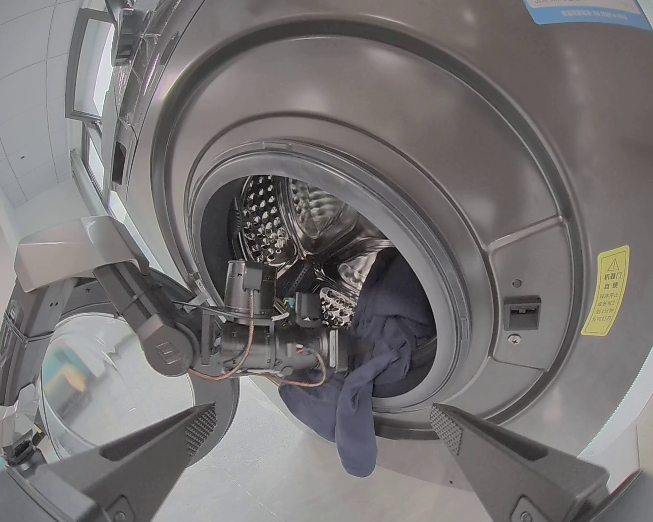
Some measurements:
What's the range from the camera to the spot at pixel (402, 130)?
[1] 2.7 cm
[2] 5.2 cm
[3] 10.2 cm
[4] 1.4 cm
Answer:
[3]
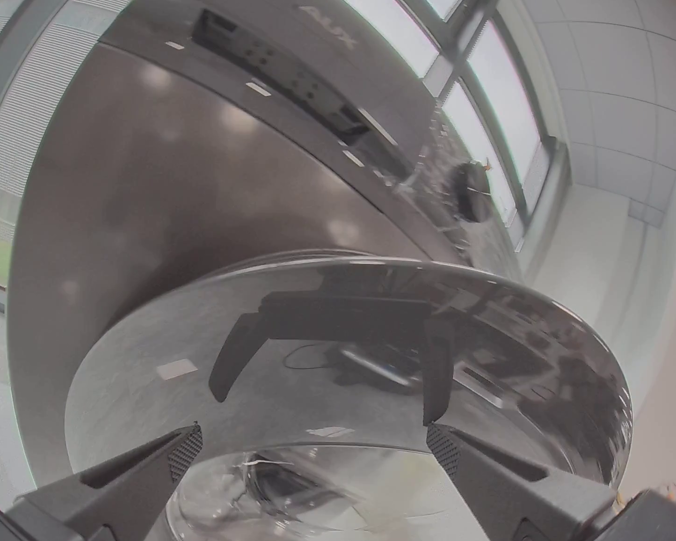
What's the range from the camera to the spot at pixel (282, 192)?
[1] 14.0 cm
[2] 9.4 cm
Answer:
[1]
